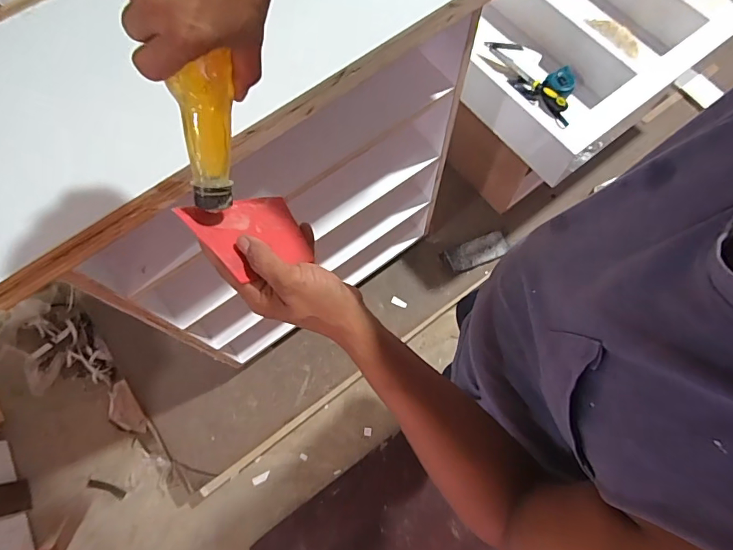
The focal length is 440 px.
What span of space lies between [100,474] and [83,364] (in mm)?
349

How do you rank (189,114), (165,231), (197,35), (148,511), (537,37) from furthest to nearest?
1. (148,511)
2. (537,37)
3. (165,231)
4. (189,114)
5. (197,35)

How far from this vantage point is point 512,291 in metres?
0.42

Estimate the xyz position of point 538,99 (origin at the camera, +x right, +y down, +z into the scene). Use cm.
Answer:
(42.5, -42.9, 110.1)

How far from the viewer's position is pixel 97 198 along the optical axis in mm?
463

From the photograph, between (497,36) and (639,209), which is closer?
(639,209)

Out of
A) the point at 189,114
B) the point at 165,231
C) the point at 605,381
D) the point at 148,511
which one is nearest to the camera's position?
the point at 605,381

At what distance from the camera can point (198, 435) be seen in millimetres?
1262

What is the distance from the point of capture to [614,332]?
0.802 ft

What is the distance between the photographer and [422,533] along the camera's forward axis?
124.7 cm

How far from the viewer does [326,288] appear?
1.155ft

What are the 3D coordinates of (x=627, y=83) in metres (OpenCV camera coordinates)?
(0.609, -0.444, 1.043)

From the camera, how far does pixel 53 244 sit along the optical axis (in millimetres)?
450

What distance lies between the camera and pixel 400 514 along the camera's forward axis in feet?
4.17

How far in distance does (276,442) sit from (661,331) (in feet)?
4.18

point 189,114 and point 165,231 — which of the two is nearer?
point 189,114

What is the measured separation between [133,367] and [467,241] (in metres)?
1.09

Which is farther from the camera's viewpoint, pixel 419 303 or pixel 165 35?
pixel 419 303

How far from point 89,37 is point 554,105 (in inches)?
38.28

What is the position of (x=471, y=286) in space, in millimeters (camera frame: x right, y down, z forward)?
(345, 40, 1453)

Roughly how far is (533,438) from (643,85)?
39.19 inches

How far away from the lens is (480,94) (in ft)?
3.49
